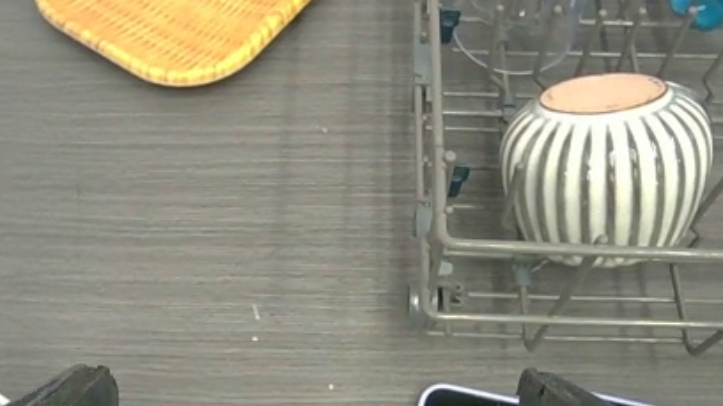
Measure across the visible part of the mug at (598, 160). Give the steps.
Physical size ≈ 9.6 cm
Endpoints: (500, 160), (711, 160)
Size in the image = 711 - 500 = 211 px
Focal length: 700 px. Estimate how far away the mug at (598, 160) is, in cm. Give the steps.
Depth = focal length × physical size / size in the image = 700 × 9.6 / 211 = 31.8 cm
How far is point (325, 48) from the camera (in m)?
0.52
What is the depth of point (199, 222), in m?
0.46
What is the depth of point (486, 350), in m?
0.42
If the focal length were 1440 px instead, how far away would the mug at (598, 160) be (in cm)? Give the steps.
Depth = focal length × physical size / size in the image = 1440 × 9.6 / 211 = 65.5 cm
